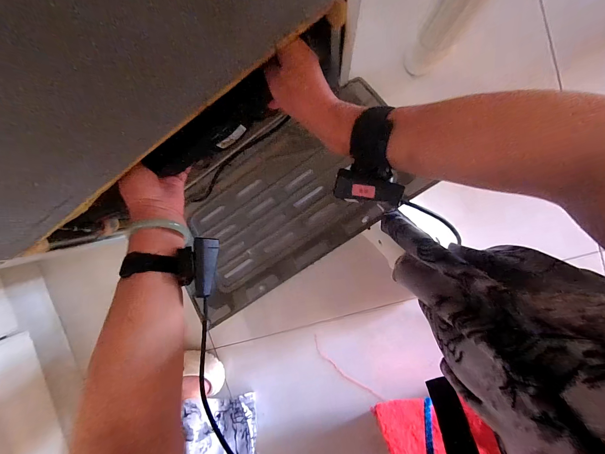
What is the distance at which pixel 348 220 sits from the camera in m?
0.460

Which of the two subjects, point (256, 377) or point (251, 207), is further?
point (256, 377)

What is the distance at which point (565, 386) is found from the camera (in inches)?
3.59

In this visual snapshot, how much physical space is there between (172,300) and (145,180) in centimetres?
16.0

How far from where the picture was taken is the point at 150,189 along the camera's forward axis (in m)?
0.345

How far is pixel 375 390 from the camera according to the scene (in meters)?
0.573

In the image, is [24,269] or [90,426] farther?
[24,269]

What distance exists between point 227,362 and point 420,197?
0.566m

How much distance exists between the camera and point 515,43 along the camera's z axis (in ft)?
1.694

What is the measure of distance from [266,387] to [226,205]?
16.91 inches

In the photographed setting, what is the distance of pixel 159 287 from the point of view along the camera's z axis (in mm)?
290

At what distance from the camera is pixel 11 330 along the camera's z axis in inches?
21.46

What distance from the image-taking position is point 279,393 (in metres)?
0.614

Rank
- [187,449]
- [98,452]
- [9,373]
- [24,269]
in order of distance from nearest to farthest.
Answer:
1. [98,452]
2. [187,449]
3. [9,373]
4. [24,269]

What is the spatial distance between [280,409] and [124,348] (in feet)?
1.601

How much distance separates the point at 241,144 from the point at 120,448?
0.480 meters

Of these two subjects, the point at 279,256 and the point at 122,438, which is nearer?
the point at 122,438

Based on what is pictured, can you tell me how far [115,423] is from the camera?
0.212 m

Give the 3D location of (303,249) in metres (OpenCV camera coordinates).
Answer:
(0.002, 0.041, 0.488)

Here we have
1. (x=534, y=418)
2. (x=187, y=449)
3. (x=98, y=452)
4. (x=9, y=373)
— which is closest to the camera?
(x=534, y=418)

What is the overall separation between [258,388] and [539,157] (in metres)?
0.659

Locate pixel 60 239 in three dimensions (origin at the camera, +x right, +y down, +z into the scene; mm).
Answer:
(-335, 17, 366)

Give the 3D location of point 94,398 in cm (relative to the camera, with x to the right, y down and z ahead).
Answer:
(-17.0, 14.0, 21.6)
